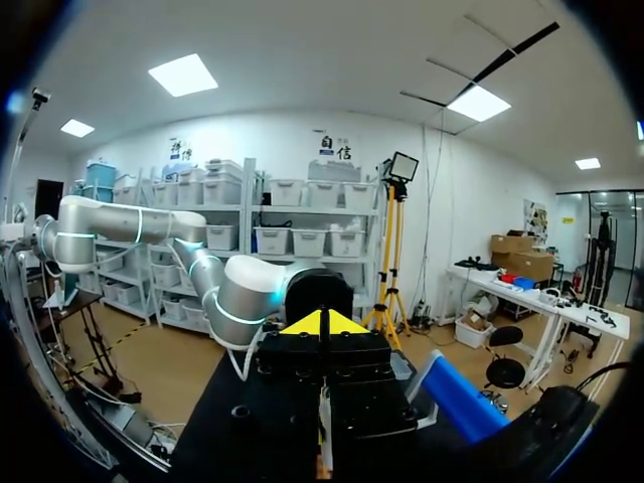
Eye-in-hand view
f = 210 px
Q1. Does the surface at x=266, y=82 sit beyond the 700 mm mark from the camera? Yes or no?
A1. Yes

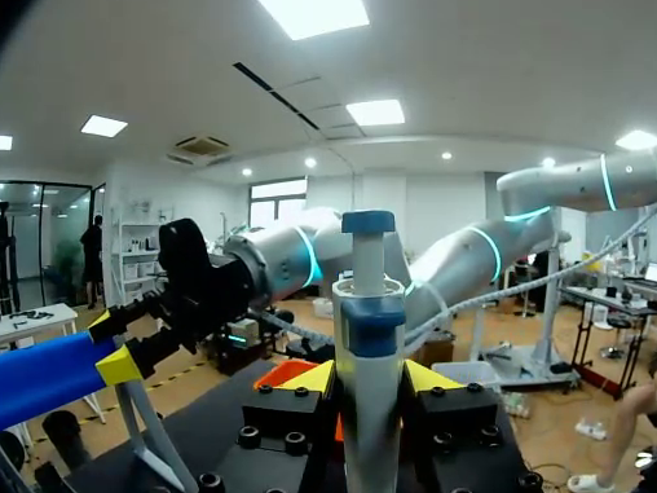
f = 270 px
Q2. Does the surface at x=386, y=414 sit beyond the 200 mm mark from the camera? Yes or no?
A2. No

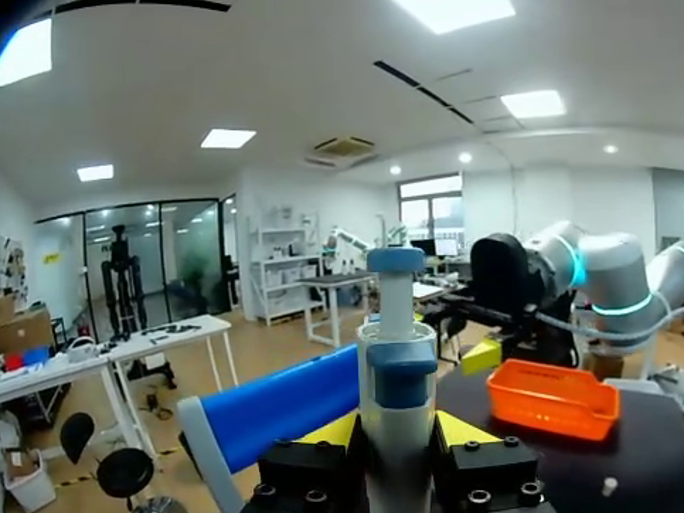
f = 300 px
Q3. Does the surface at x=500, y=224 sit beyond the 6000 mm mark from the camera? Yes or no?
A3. No

